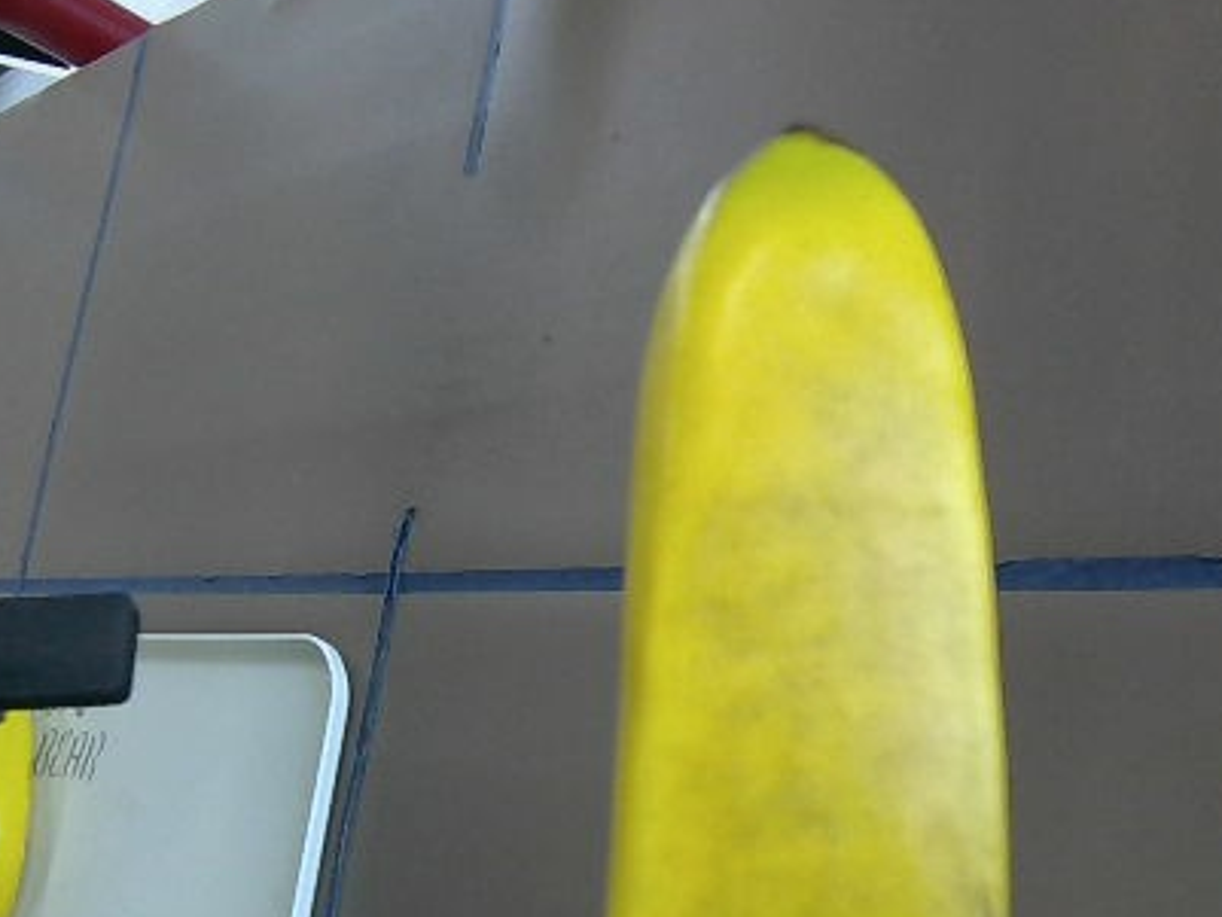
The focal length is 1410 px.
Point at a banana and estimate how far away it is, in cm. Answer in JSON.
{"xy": [806, 909], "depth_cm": 10.9}
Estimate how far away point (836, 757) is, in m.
0.11
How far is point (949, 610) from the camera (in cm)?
11.7
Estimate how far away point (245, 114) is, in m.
0.87
